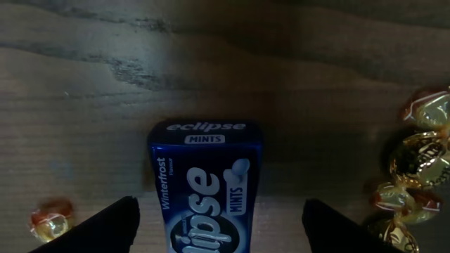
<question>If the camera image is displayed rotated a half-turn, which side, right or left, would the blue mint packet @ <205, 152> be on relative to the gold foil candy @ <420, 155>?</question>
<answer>right</answer>
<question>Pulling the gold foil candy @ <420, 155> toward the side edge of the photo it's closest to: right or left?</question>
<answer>right</answer>
